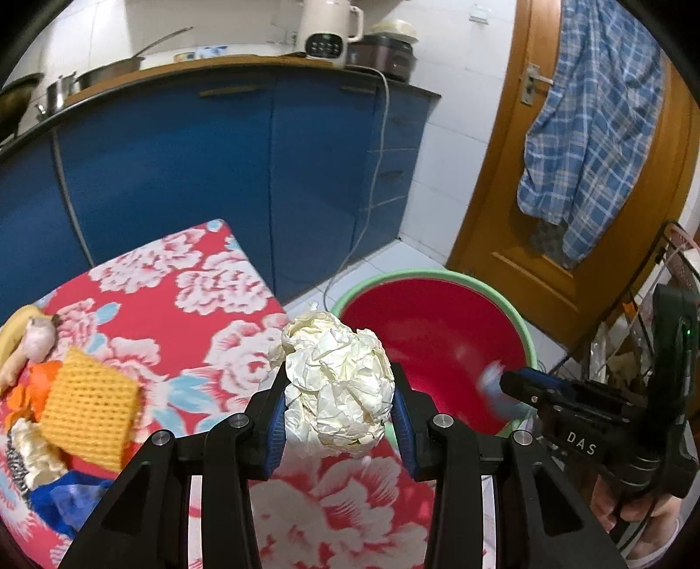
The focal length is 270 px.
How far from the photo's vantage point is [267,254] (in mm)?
750

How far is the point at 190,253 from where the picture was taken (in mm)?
299

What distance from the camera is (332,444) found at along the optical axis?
0.091 m

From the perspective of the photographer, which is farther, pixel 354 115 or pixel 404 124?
pixel 404 124

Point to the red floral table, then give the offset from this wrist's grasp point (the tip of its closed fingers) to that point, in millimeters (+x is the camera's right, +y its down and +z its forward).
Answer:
[175,302], offset (-174, -31, 109)

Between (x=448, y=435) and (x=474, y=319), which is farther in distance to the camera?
(x=474, y=319)

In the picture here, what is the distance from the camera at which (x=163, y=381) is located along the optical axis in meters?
0.179

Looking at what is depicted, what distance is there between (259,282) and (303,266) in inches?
25.43

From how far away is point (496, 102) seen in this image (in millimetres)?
712

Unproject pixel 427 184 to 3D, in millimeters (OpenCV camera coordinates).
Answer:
(379, -526, 1124)

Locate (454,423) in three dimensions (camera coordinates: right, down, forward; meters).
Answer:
(0.033, 0.038, 0.071)

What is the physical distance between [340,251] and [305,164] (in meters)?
0.423

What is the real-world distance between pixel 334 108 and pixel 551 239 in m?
0.925

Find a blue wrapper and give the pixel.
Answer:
(66, 504)

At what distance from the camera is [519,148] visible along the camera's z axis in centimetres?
73.3

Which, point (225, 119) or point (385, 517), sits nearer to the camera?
point (385, 517)

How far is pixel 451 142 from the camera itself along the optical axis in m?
0.940

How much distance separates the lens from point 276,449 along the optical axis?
0.241ft

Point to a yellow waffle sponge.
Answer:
[90, 407]

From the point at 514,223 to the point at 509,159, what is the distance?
0.261 meters
